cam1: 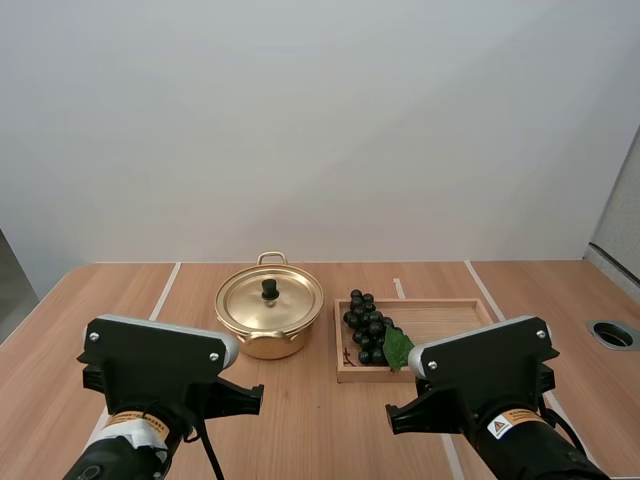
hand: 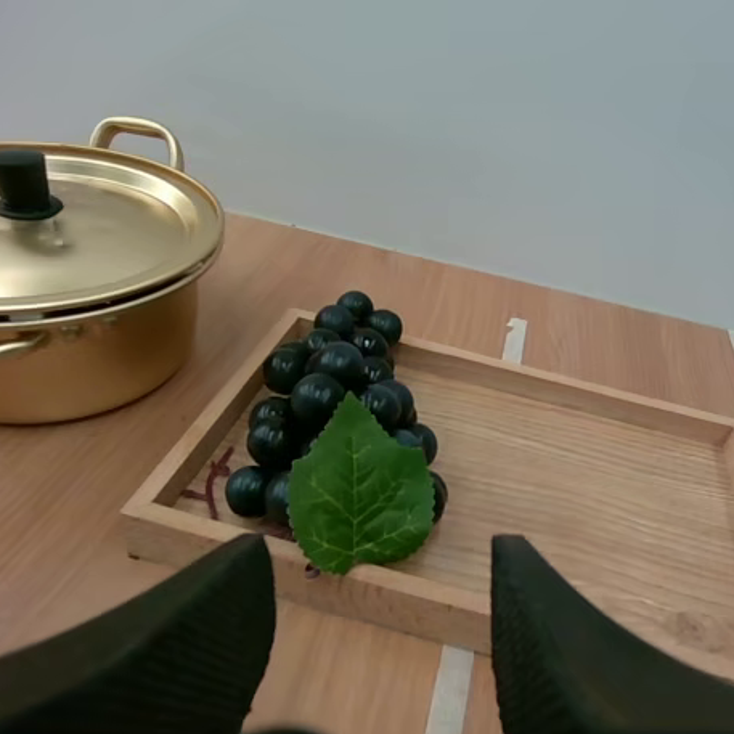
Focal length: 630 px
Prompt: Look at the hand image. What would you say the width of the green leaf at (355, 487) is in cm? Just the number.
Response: 5.4

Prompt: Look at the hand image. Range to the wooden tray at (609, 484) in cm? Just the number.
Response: 30.5

